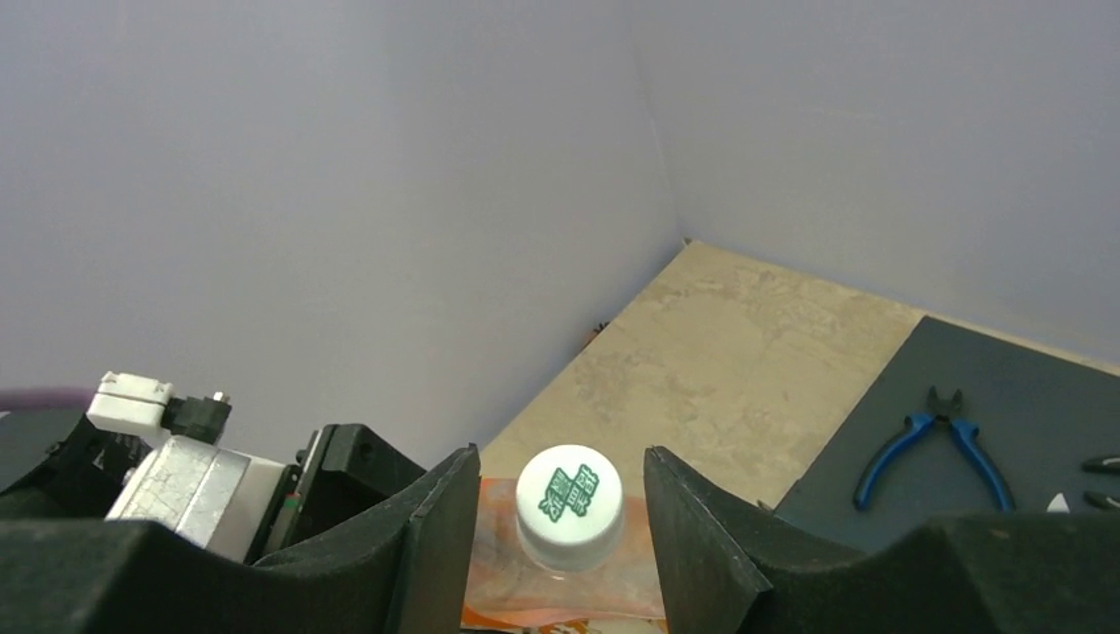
Input: What's the white cap located at (569, 482)'s width (cm)? Reply in plain English.
Output: In reality, the white cap located at (569, 482) is 2.9cm wide.
Input: Along the viewing direction, how far away is the bottle (cm)? Reply in plain English.
Output: From the viewpoint of this photo, the bottle is 15.2cm away.
Input: Camera-to-white cap located at (569, 482) range (cm)? Reply in plain English.
Output: Seen from the camera, the white cap located at (569, 482) lies at a depth of 15.7cm.
